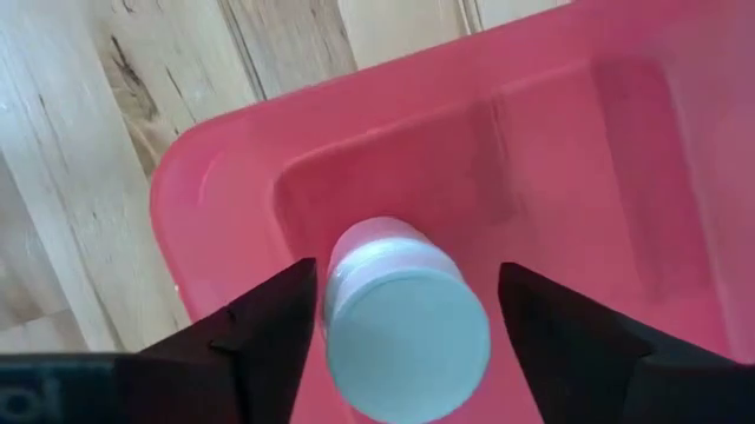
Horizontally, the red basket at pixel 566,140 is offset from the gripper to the right.
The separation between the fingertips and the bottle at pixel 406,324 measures 3.1 centimetres.
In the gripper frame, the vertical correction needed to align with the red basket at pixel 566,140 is 3.1 centimetres up.
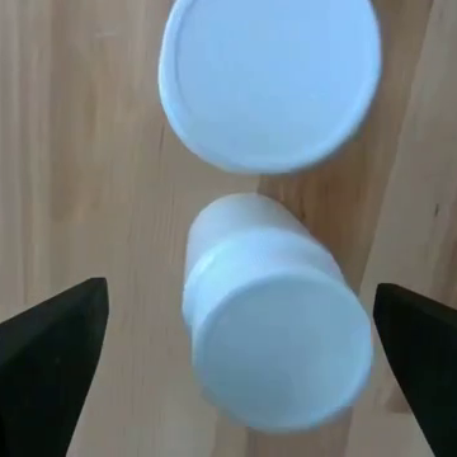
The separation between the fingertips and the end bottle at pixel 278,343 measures 3.4 centimetres.
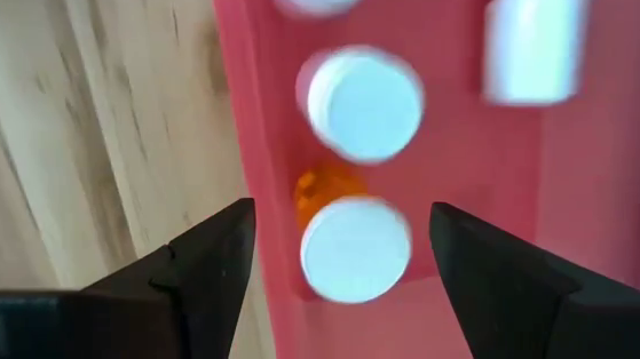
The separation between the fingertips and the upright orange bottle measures 4.2 centimetres.
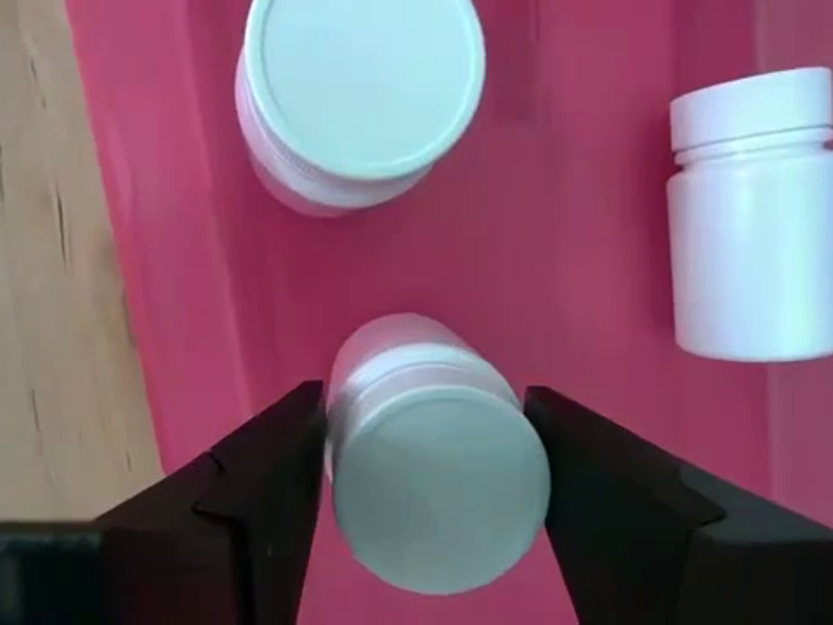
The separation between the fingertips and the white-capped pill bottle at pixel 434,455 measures 2.0 centimetres.
